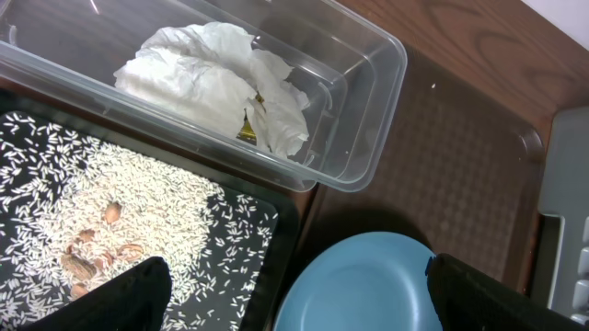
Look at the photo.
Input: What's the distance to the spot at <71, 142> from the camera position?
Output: 24.8 cm
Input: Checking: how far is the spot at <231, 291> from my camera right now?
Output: 28.1 cm
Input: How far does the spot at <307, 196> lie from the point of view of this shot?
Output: 31.2 cm
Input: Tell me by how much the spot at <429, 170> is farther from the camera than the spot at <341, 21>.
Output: 12.8 cm
